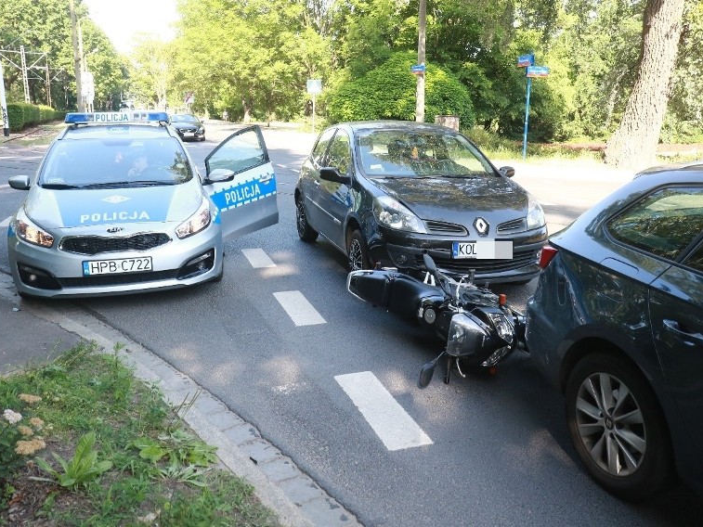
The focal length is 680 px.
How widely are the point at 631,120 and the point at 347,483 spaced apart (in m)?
20.1

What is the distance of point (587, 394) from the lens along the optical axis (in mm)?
3425

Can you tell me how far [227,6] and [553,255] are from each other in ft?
196

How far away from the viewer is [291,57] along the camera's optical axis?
53322 millimetres

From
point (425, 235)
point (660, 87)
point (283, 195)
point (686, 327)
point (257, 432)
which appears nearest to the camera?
point (686, 327)

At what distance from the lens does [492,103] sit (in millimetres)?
35766

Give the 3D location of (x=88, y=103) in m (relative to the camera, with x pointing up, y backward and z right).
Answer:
(13.06, -55.51, -21.42)

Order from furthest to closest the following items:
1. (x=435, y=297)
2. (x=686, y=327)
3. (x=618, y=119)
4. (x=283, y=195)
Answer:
(x=618, y=119), (x=283, y=195), (x=435, y=297), (x=686, y=327)

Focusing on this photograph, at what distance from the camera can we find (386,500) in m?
3.28

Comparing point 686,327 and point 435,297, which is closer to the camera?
point 686,327

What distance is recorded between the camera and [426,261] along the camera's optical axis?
4.87 m

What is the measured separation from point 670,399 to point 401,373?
88.7 inches

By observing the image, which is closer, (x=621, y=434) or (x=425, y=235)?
(x=621, y=434)

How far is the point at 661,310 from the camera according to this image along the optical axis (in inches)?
115

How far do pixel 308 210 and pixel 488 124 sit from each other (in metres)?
30.6

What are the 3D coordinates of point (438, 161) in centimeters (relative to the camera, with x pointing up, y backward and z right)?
(109, -732, 94)

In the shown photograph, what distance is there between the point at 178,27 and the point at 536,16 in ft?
187

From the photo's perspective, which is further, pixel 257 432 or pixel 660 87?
pixel 660 87

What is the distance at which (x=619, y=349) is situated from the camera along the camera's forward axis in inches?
126

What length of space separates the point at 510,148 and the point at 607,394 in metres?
26.5

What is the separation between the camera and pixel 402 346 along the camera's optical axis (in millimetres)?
5398

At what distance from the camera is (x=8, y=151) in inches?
1076

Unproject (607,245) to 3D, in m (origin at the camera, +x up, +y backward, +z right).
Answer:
(0.09, -3.47, 1.31)
